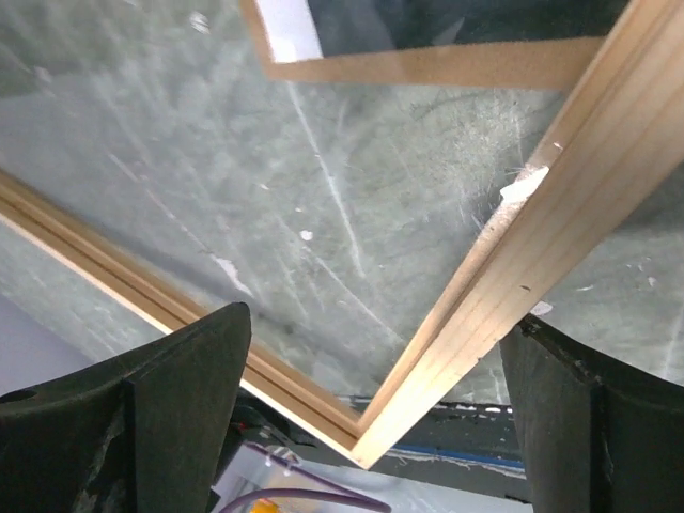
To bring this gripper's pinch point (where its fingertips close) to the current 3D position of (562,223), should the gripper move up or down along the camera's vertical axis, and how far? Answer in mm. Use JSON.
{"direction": "up", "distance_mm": 26}

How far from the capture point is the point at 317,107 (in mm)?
161

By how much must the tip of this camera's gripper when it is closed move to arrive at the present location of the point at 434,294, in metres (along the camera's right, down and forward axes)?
(0.030, -0.001, 0.053)

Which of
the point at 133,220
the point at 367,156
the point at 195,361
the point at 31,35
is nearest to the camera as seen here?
the point at 195,361

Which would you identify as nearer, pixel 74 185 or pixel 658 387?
pixel 658 387

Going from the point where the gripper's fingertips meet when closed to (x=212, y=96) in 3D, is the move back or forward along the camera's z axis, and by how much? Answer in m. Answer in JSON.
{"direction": "forward", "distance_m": 0.034}

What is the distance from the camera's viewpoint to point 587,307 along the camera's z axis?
163 mm

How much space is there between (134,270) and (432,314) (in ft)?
0.682

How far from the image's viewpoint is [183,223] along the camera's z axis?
0.875ft

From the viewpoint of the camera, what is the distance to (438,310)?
0.202m

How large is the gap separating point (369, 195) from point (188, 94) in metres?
0.082

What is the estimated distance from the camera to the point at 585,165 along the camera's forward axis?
93mm

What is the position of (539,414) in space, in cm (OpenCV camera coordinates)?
(4.6, 3.7, 10.3)

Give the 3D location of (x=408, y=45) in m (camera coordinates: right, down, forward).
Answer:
(0.018, -0.057, 0.124)

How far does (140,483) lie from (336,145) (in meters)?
0.120

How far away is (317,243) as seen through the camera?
0.218m

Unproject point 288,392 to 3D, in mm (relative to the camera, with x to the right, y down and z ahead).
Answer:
(-30, 79, 274)

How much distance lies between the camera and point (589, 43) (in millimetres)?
101

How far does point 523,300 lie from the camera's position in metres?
0.124

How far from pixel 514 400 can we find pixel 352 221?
0.324 feet

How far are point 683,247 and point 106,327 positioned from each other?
0.525 m

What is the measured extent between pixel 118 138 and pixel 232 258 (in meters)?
0.082

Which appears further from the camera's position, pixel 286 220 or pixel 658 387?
pixel 286 220

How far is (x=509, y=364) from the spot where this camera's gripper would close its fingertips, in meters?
0.044

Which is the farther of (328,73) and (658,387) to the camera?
(328,73)

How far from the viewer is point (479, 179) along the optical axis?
148mm

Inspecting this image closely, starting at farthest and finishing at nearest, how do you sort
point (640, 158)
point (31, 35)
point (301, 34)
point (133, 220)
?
point (133, 220), point (31, 35), point (301, 34), point (640, 158)
